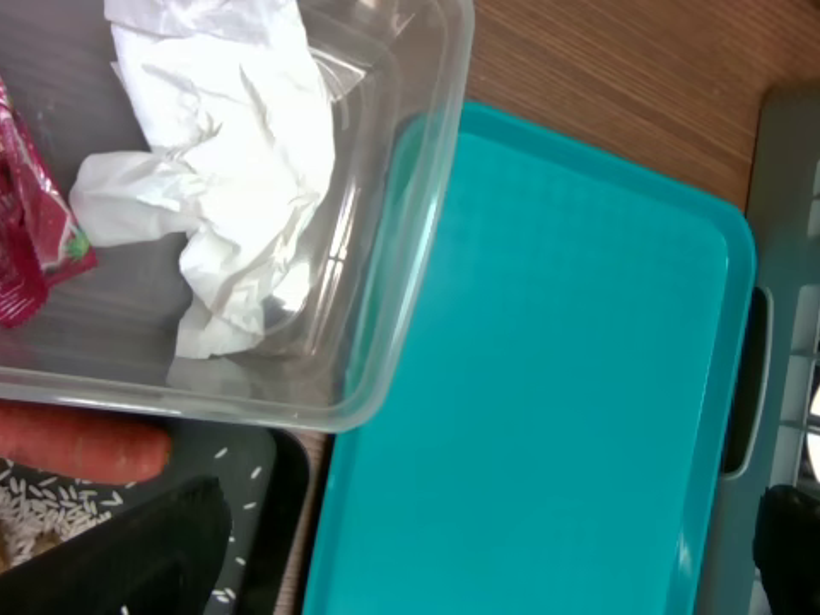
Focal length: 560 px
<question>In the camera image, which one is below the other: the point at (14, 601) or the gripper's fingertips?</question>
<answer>the point at (14, 601)</answer>
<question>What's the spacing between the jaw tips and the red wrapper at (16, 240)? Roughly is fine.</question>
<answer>23 centimetres</answer>
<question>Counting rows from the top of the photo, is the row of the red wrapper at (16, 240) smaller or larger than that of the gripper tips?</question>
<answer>smaller</answer>
